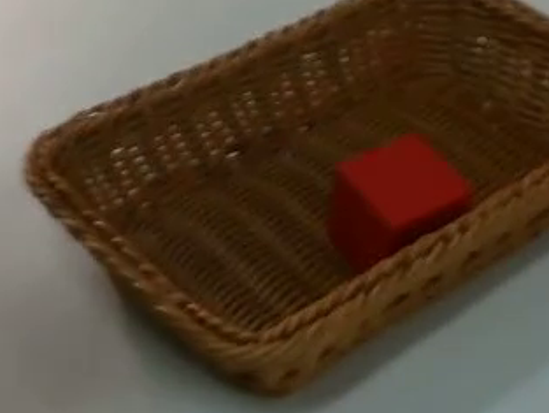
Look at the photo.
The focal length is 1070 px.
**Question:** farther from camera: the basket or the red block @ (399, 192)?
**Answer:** I think the basket.

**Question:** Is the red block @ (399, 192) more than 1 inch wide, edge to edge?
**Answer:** yes

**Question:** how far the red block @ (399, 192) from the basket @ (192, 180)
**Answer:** Looks like 5.3 inches.

